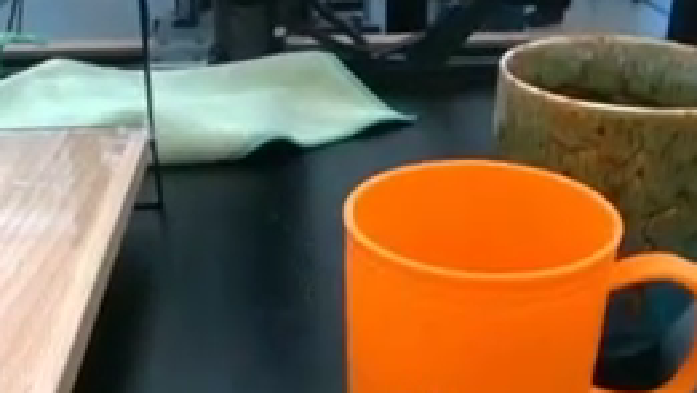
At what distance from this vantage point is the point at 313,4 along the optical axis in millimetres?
739

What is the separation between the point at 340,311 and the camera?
38.2 centimetres

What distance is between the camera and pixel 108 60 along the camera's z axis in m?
0.684

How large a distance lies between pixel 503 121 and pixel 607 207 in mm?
66

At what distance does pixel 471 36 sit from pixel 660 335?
0.414m

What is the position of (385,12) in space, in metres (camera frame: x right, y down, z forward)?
(0.038, -0.188, 0.922)

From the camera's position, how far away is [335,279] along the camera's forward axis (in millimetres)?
407

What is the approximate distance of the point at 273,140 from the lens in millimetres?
538

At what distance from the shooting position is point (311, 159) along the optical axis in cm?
54.0

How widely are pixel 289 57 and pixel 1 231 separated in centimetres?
29.9

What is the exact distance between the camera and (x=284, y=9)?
2.292 feet

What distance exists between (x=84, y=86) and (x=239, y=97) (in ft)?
0.324

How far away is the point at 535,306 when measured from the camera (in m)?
0.241

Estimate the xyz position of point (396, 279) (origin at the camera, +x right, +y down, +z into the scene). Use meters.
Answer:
(0.013, 0.024, 0.244)

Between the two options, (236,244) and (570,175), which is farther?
(236,244)

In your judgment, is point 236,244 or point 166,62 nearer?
point 236,244

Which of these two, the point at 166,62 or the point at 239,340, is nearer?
the point at 239,340
